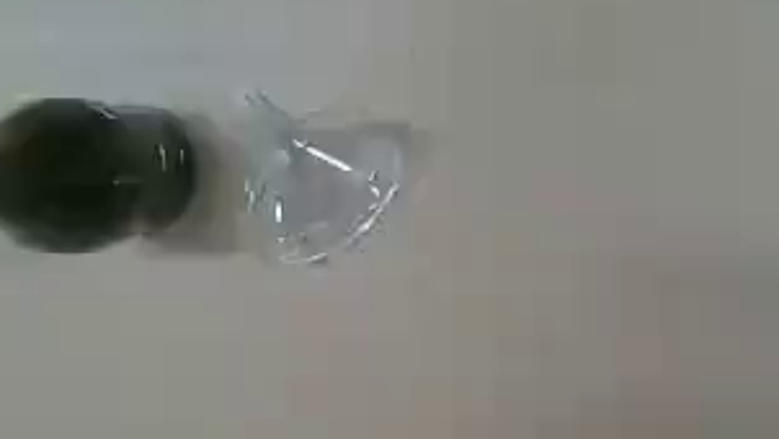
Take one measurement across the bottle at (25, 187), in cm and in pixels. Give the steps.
Physical size ≈ 7.2 cm
Endpoints: (25, 107), (25, 244)
Apparent size = 244 - 107 = 137 px
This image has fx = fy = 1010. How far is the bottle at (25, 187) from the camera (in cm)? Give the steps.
Depth = focal length * physical size / apparent size = 1010 * 7.2 / 137 = 53.1 cm
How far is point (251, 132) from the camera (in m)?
0.665
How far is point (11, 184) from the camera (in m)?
0.464
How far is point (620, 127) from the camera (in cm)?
66.2
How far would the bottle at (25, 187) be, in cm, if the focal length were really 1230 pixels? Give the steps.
Depth = focal length * physical size / apparent size = 1230 * 7.2 / 137 = 64.6 cm
